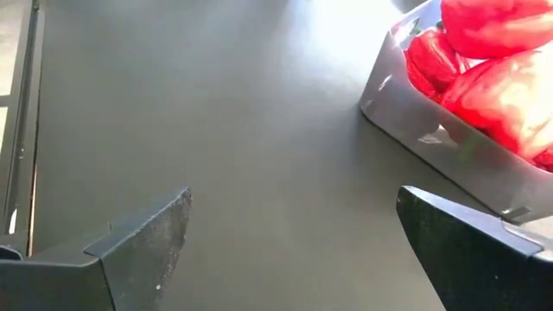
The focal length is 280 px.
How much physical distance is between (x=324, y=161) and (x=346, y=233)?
0.206 feet

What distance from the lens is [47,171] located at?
19.0 cm

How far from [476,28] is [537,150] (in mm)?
104

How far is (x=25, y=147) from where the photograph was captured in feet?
0.647

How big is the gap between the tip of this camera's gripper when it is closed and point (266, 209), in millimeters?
97

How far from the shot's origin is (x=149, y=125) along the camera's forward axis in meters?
0.227

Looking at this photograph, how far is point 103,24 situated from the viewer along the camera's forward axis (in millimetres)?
293

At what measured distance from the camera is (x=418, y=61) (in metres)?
0.262

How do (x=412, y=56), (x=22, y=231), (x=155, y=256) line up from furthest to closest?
(x=412, y=56) > (x=22, y=231) > (x=155, y=256)

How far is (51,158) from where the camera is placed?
7.74 inches

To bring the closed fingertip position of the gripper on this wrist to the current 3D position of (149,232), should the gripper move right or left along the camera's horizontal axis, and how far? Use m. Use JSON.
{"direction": "left", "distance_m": 0.045}

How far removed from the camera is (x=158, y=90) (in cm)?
25.1

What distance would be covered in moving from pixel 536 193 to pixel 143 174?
288 mm

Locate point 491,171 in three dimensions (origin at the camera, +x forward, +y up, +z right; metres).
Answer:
(0.216, -0.012, 0.167)

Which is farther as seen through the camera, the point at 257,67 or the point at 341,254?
the point at 257,67

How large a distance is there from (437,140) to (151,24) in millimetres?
310

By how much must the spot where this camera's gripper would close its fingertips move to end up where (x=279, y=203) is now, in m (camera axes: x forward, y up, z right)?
(0.097, -0.017, -0.009)

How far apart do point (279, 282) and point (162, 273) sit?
0.108 m

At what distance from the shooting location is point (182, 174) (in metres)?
0.207

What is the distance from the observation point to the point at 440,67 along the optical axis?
0.252 m

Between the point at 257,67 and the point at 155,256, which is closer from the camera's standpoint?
the point at 155,256

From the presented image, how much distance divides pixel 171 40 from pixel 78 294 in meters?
0.295

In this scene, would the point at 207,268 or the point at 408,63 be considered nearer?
the point at 207,268

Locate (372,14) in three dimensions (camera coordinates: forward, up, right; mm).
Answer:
(411, 208, 141)

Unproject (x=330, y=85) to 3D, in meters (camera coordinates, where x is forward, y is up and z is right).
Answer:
(0.295, 0.073, 0.056)

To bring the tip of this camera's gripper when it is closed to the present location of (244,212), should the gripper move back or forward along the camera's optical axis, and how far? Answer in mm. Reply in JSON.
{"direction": "forward", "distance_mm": 89}

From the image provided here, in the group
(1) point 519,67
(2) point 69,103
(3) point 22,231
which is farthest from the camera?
(2) point 69,103
